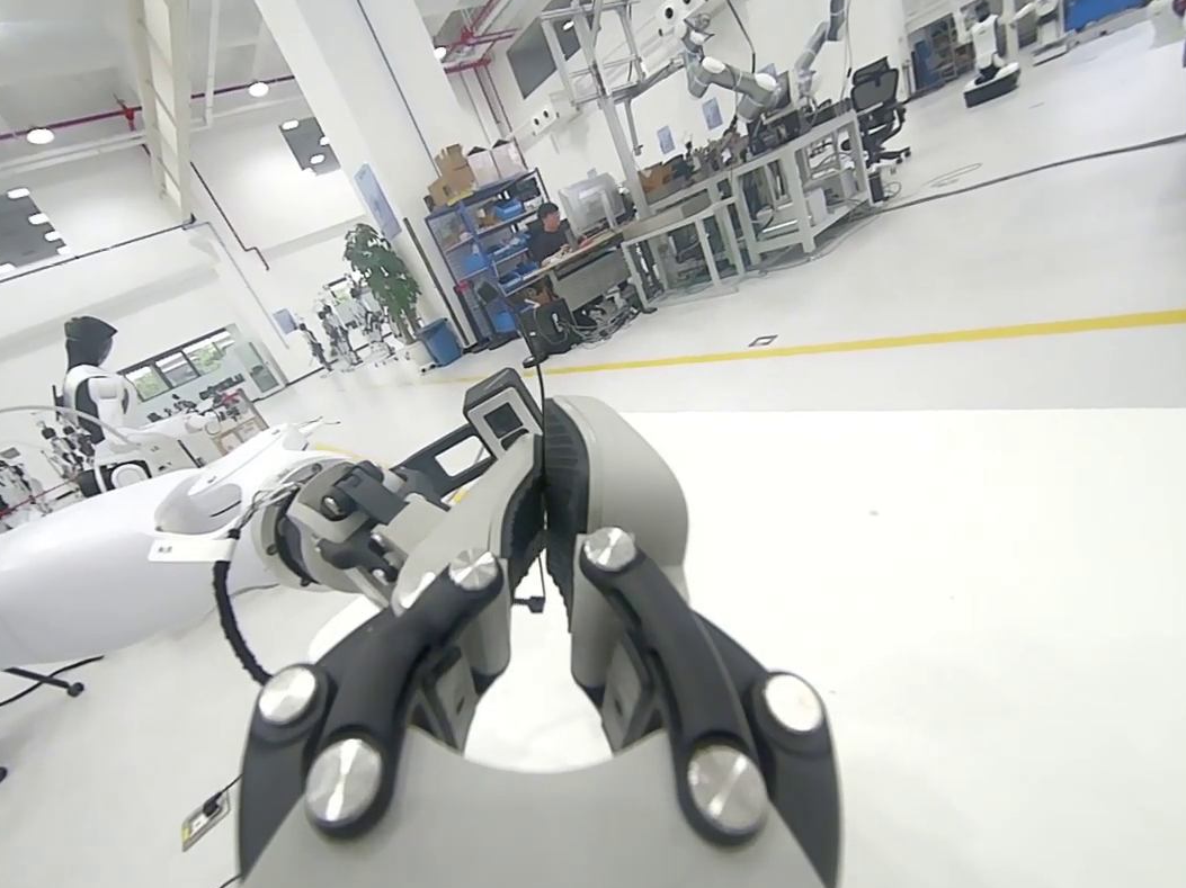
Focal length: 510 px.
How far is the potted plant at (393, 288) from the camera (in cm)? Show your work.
Actual size ≈ 132.0 cm
Endpoints: (352, 229), (419, 324)
Apparent size = √((419 − 352)² + (324 − 229)²) = 116 px
Depth = focal length × actual size / apparent size = 510 × 132.0 / 116 = 580.3 cm
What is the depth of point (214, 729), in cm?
171.1
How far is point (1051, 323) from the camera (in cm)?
175.1
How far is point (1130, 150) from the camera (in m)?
2.880
